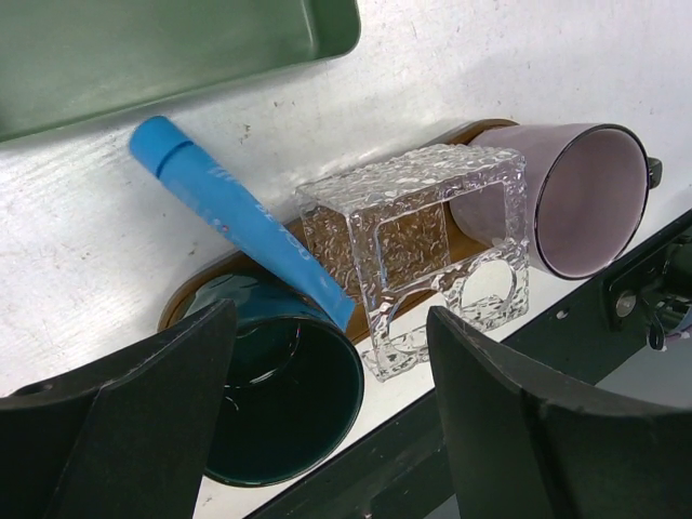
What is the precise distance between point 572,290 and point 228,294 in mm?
356

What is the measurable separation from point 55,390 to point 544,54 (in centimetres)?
38.1

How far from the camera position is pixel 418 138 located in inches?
12.17

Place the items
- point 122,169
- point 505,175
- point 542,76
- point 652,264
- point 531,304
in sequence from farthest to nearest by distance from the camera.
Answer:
point 652,264
point 531,304
point 542,76
point 122,169
point 505,175

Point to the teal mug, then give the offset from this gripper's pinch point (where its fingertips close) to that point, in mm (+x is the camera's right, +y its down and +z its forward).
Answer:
(283, 400), offset (-31, 65, 106)

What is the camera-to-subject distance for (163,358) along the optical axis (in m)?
0.094

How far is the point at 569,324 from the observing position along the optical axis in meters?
0.438

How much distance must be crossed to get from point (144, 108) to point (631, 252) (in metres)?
0.469

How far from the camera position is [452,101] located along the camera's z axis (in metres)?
0.311

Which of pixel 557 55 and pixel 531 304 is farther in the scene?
pixel 531 304

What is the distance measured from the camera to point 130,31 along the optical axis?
22.3 cm

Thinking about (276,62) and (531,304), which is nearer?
(276,62)

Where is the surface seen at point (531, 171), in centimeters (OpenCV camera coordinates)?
(10.1, -5.0, 22.6)

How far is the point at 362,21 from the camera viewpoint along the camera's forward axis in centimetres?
27.1

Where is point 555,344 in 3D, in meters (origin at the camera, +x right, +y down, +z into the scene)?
(0.219, 0.083, 0.438)

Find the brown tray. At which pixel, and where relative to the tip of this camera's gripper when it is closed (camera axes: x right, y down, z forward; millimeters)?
(180, 301), offset (-90, 4, 97)

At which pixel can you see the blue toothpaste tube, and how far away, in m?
(233,211), 0.218 m

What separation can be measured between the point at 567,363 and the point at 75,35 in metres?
0.501

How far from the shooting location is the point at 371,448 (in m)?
0.377

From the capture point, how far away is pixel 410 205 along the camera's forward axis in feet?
0.642
